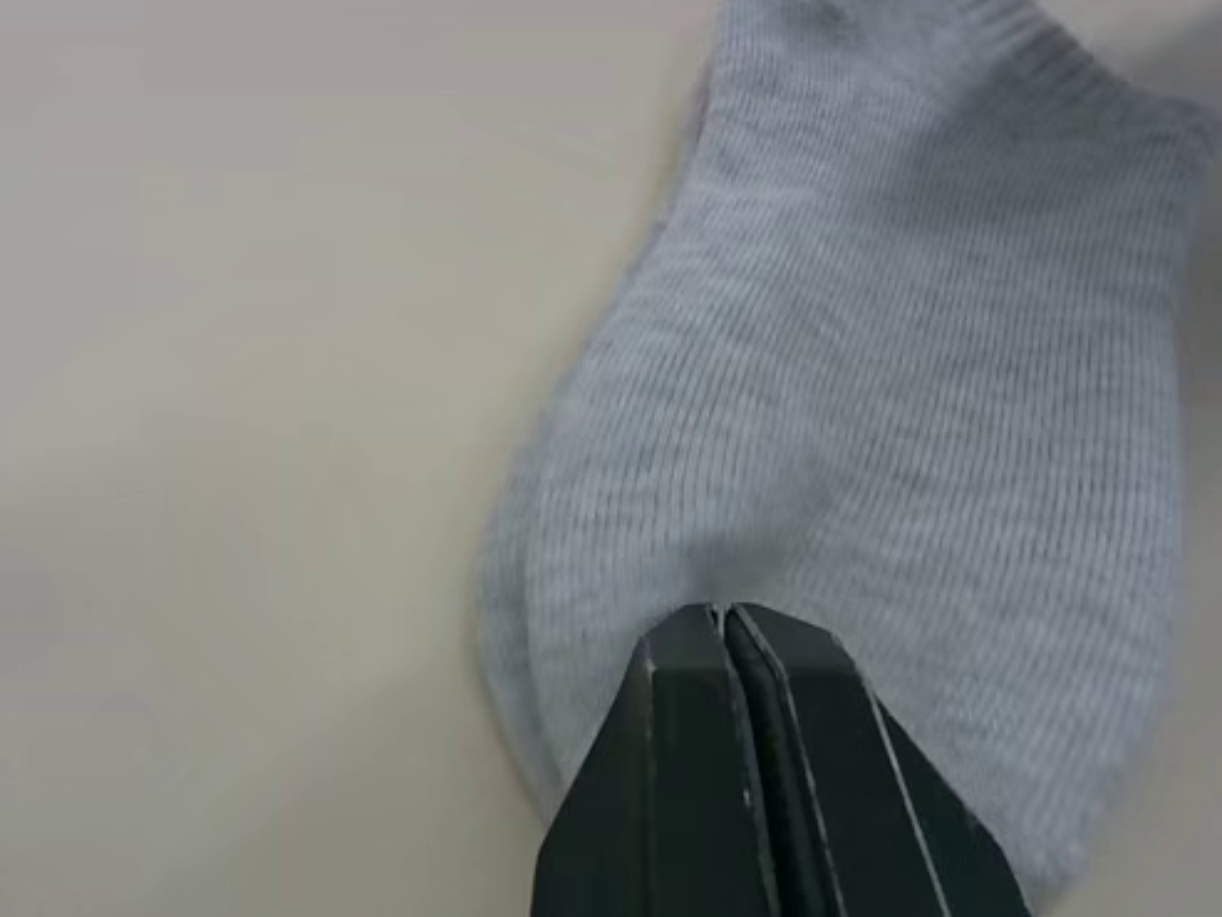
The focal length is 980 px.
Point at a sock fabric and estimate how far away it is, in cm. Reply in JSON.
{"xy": [868, 402], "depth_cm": 11.9}
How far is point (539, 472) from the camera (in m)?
0.109
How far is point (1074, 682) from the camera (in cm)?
10.0
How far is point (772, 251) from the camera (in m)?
0.126
